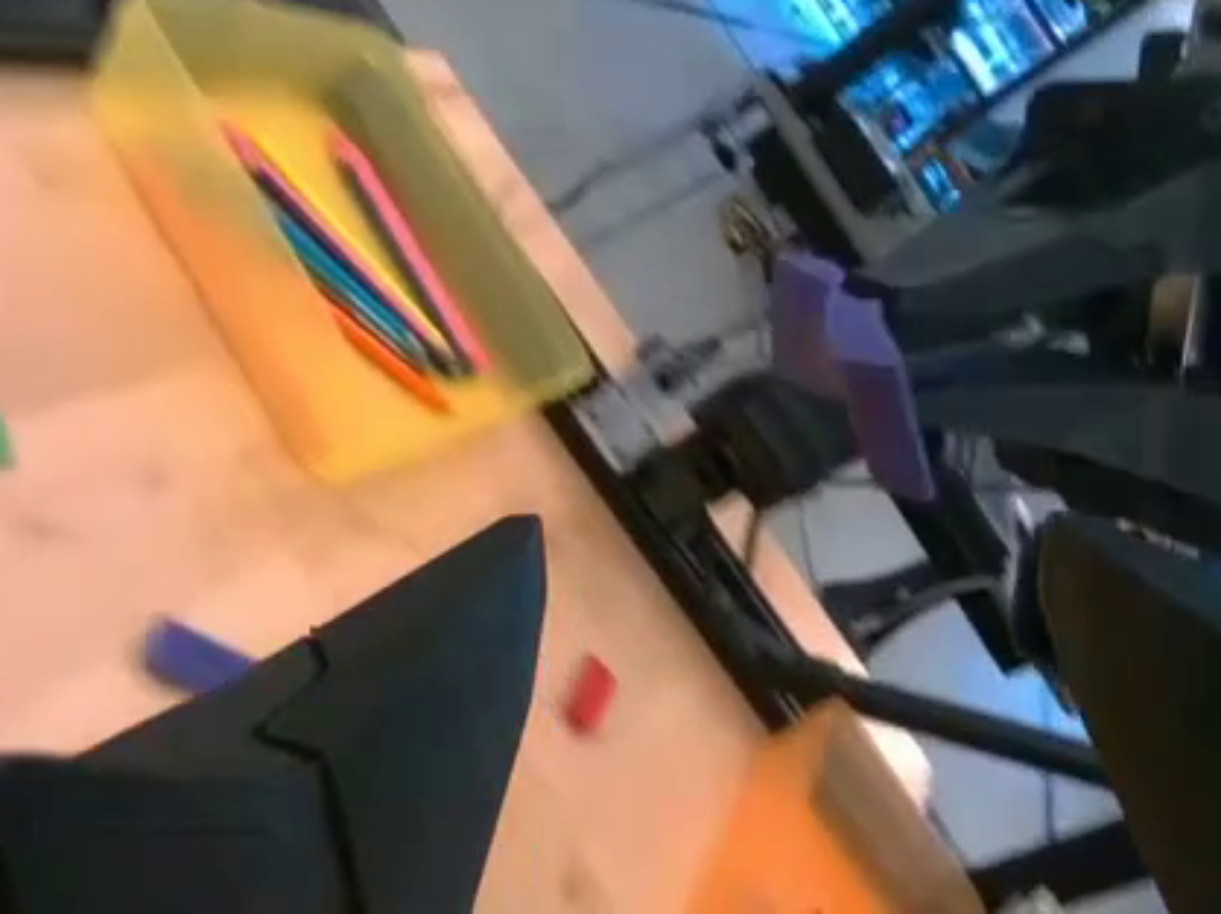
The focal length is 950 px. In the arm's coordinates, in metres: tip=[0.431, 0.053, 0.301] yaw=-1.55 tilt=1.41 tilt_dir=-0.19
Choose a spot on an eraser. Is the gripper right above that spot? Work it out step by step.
Eraser: pixel (845, 372)
Spot straight below the gripper: below the picture
Error right in the picture ≈ 0.006 m
Error up in the picture ≈ 0.041 m
Picture right, in the arm's axes = (cos(yaw), sin(yaw)) = (cos(-1.55), sin(-1.55)) = (0.021, -1.000)
Picture up, in the arm's axes = (-sin(yaw), cos(yaw)) = (1.000, 0.021)
Move = error right × picture right + error up × picture up = 0.006 × (0.021, -1.000) + 0.041 × (1.000, 0.021) = (0.041, -0.005) m
Goal = tip + move = (0.431, 0.053) + (0.041, -0.005) = (0.472, 0.048) m
Length of the move = √(0.041² + (-0.005)²) = 0.041 m
Lined up (within 0.02 m)? 0.041 ≥ 0.02, so no
